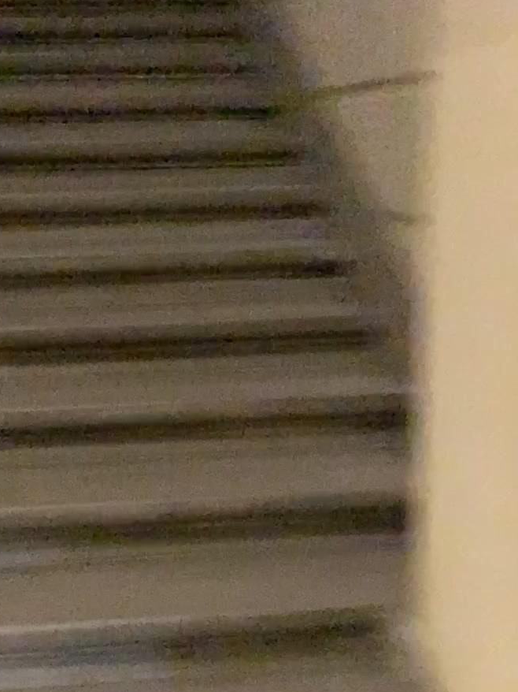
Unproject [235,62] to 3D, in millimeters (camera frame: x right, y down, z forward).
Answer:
(-83, -971, 4485)

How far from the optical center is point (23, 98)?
4.25 metres

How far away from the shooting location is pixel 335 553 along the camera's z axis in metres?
2.51

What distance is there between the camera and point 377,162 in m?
3.09

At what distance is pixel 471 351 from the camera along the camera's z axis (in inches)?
73.1

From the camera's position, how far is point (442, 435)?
201 cm

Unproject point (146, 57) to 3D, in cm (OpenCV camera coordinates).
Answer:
(-39, -100, 454)

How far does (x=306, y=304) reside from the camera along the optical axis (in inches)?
128

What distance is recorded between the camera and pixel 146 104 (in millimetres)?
4237

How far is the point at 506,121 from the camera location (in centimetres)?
170

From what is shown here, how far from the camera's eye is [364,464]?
2752 millimetres

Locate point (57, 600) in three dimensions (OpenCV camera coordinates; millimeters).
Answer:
(-392, 495, 2428)
